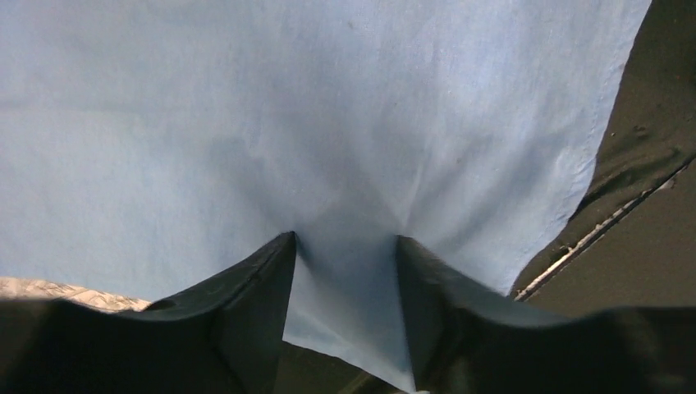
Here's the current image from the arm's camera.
Distance of the point at (345, 282) relative to the clothing @ (328, 123)? I need it in mm.
Approx. 69 mm.
What depth would a depth sensor at the camera report for the clothing @ (328, 123)? I need it in mm.
Approx. 149 mm.
Say the depth of the point at (679, 265). I need it in mm.
Approx. 134 mm.
Between the point at (345, 282) and the point at (503, 84), what's closest to the camera?
The point at (503, 84).
Tell me if the point at (95, 216) is farther away than the point at (289, 224).
Yes.
Can you tell if the point at (103, 28) is closer to the camera than the point at (564, 213)?
No.
